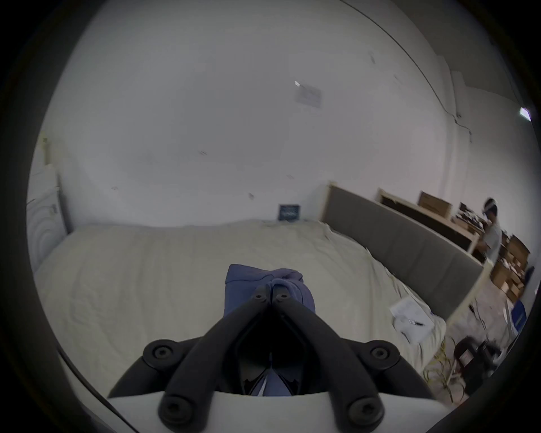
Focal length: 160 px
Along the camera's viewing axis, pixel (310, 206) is 1.3 m out.
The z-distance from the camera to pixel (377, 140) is 1.3 m.
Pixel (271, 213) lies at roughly 1.2 m from the camera.
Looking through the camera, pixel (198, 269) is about 0.6 m away.
